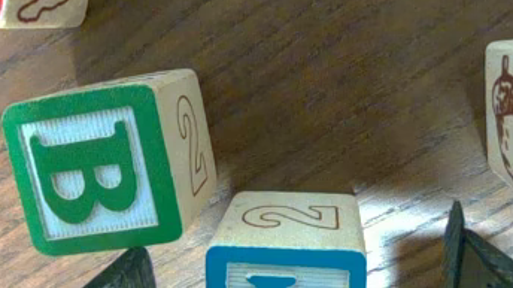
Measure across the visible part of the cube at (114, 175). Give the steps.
Real size ~ 3.0 cm
Edge pixels: (96, 85), (129, 246)
Size in the image = sqrt((129 - 96)**2 + (246 - 85)**2) = 164 px
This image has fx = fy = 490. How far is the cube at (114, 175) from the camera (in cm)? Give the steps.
Depth = focal length * real size / size in the image = 490 * 3.0 / 164 = 9.0 cm
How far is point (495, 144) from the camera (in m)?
0.106
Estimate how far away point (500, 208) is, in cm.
11.4
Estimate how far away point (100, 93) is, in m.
0.083
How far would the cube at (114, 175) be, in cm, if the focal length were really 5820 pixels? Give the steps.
Depth = focal length * real size / size in the image = 5820 * 3.0 / 164 = 106.5 cm
